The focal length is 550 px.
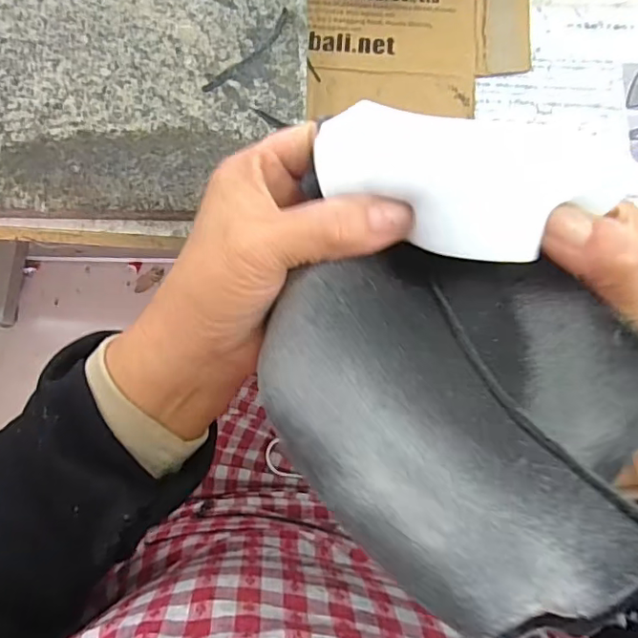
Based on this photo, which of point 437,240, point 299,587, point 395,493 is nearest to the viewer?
point 395,493

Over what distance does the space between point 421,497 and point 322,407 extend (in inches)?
1.60

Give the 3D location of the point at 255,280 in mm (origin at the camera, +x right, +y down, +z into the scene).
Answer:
(-26, -16, 213)

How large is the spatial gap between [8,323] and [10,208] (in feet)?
2.589

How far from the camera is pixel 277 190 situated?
9.43 inches

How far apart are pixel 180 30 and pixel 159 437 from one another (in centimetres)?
31.6

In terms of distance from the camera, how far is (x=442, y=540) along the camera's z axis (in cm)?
18.2

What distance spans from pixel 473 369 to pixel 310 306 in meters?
0.066

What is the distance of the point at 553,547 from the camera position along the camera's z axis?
187 mm

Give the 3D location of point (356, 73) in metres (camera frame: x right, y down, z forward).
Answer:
(0.029, -0.198, 0.428)

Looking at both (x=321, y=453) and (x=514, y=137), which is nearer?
(x=321, y=453)

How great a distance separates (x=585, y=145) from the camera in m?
0.438

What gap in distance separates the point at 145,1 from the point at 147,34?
0.031 meters

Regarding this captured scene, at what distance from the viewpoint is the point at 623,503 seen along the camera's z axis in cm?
19.9

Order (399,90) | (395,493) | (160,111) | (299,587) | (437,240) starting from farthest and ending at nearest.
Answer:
(399,90), (160,111), (299,587), (437,240), (395,493)

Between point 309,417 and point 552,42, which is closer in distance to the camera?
point 309,417

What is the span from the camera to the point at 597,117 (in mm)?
445

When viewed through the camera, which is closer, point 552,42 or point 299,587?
point 299,587

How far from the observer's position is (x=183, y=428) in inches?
10.45

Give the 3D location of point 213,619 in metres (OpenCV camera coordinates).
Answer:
(-0.041, 0.109, 0.215)

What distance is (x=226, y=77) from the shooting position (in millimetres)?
394

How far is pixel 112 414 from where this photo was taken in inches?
9.62

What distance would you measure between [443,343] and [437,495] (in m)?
0.062
